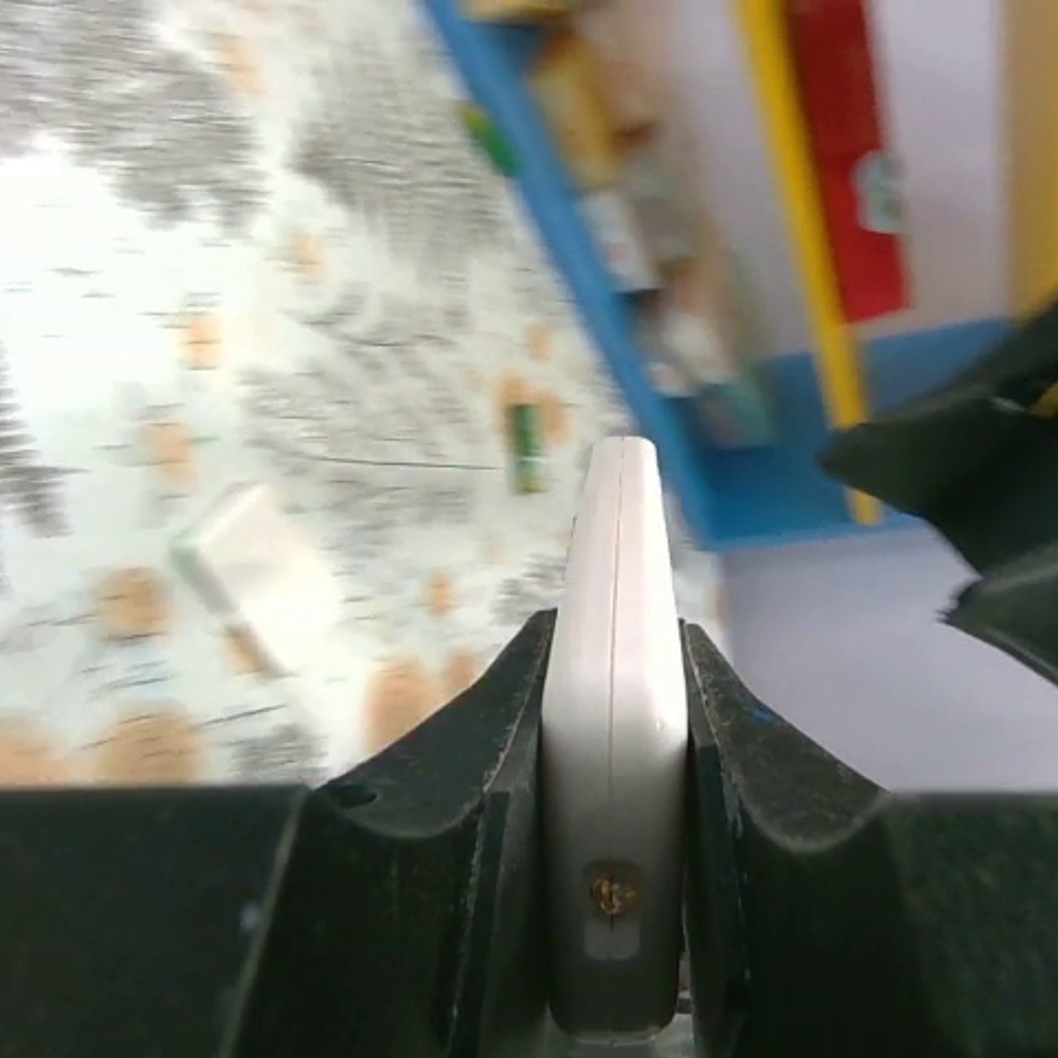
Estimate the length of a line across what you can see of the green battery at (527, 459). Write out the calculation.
Actual span ≈ 4.3 cm
Opposite edges: (524, 403), (529, 491)
Span in the image = √((529 − 524)² + (491 − 403)²) = 88 px
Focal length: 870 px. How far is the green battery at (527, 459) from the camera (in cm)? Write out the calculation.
Depth = focal length × actual span / span in the image = 870 × 4.3 / 88 = 42.5 cm
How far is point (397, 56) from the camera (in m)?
0.35
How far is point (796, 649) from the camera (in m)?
0.79
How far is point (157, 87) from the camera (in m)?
0.23
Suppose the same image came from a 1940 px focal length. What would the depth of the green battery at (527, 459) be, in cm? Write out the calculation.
Depth = focal length × actual span / span in the image = 1940 × 4.3 / 88 = 94.8 cm
